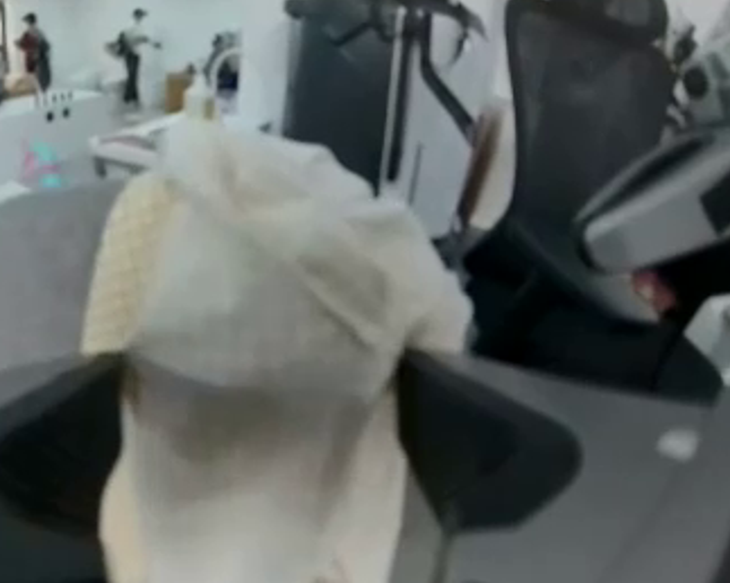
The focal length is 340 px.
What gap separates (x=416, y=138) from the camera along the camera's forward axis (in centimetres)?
106.1

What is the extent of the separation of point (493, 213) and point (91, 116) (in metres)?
3.61

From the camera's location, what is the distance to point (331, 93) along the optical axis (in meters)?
0.94

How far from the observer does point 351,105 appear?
3.170ft

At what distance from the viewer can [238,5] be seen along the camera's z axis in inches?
129.50

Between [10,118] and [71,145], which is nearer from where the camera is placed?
[10,118]

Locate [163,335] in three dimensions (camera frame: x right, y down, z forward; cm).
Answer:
(-5.9, 1.6, 9.4)

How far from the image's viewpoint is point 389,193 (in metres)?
1.17

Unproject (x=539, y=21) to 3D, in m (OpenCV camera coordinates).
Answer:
(0.376, -0.479, 0.524)

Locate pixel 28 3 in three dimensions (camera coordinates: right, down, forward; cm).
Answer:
(-514.3, -430.9, 228.6)

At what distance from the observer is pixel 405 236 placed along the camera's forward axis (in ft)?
0.41

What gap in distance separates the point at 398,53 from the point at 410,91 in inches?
4.95

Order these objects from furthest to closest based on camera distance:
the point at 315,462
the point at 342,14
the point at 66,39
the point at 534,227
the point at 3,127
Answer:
the point at 66,39 > the point at 3,127 > the point at 342,14 > the point at 534,227 > the point at 315,462

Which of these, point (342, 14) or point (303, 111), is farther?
point (303, 111)

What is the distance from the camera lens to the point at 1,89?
149.5 centimetres

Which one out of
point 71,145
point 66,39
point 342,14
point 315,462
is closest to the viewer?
point 315,462

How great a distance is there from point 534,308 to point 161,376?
1.667ft

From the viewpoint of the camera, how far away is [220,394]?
0.10 meters

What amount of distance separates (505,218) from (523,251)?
0.23 meters

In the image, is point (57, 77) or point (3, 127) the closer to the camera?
point (3, 127)

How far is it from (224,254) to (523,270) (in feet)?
2.45

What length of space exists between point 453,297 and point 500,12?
8.183 feet

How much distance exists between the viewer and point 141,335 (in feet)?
0.31
